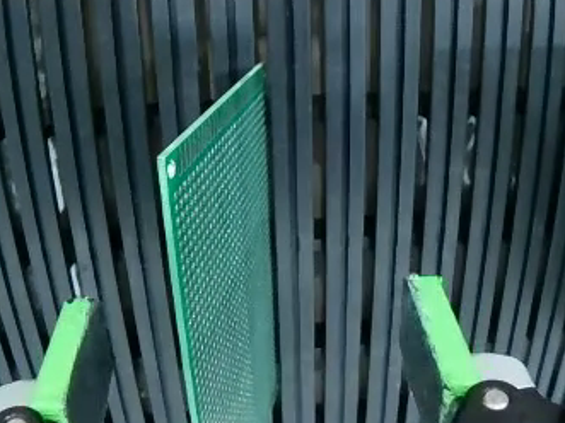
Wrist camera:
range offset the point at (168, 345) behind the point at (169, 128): 32 mm
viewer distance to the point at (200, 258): 125 mm
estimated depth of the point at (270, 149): 181 mm
